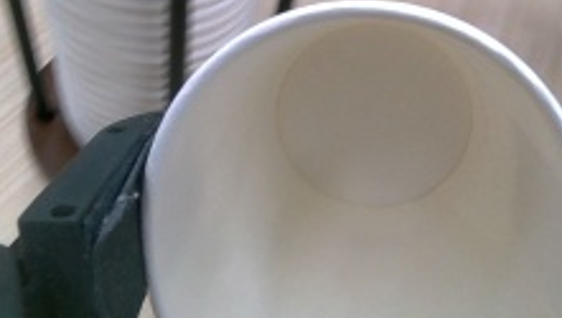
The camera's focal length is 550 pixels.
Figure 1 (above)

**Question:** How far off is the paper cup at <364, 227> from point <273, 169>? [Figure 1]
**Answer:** 24 mm

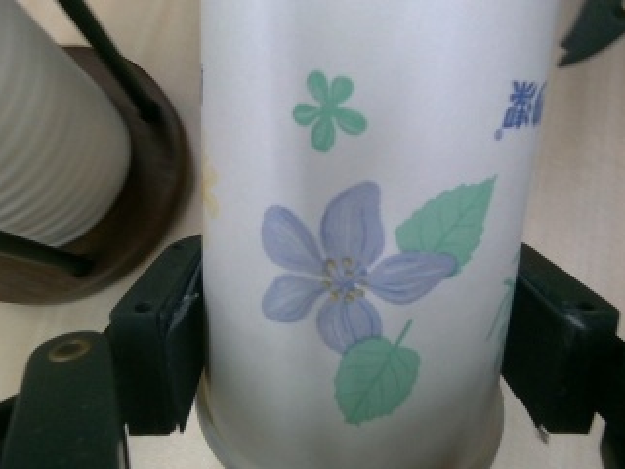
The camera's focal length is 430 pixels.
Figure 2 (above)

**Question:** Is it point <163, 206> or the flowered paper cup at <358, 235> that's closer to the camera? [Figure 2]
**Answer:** The flowered paper cup at <358, 235>

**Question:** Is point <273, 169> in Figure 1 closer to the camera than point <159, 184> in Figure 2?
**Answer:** Yes

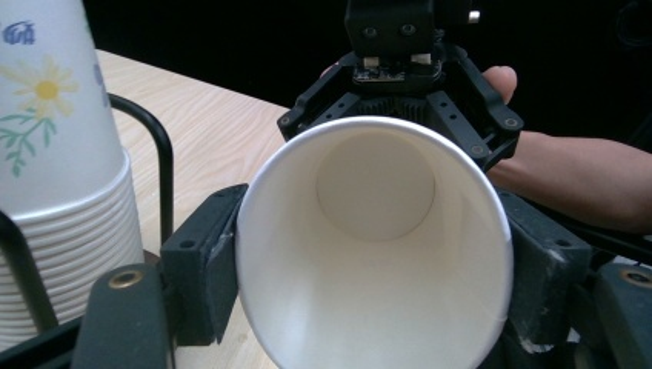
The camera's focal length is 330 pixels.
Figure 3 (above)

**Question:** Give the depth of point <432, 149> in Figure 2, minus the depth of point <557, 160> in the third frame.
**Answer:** -262 mm

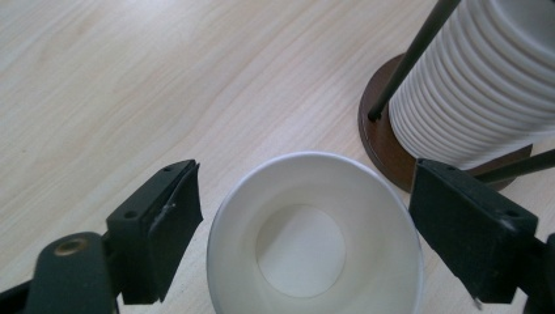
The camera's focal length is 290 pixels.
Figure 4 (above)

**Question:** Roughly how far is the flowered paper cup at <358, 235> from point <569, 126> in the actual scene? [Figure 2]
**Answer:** 167 mm

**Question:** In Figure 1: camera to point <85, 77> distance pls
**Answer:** 184 mm

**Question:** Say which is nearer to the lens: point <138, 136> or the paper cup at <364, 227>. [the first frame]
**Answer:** Point <138, 136>

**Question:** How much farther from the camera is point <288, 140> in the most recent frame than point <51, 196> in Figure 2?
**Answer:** 61 mm

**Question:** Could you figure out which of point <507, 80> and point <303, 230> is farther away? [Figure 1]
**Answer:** Point <303, 230>

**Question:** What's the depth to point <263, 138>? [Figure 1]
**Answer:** 121 mm

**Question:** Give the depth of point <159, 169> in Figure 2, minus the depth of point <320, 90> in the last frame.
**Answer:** -39 mm

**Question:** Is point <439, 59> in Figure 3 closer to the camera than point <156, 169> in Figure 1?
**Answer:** No

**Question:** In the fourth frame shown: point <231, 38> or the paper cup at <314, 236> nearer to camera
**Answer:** The paper cup at <314, 236>

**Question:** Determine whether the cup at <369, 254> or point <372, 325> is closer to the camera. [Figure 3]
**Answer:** Point <372, 325>

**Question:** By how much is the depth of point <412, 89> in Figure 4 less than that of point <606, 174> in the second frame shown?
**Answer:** 26 mm

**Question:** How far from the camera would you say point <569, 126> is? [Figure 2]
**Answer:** 176 mm

